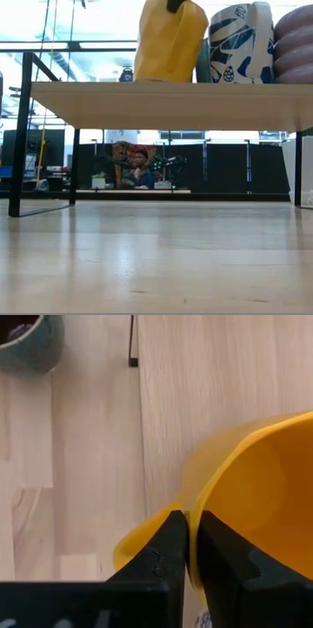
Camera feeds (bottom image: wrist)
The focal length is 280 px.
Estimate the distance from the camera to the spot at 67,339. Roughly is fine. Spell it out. Thirteen inches.
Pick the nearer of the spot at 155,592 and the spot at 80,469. The spot at 155,592.
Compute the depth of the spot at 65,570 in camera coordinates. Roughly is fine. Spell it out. Thirteen inches.
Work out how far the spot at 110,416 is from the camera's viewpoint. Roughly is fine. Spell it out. Fourteen inches.
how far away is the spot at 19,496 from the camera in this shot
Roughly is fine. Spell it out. Thirteen inches.
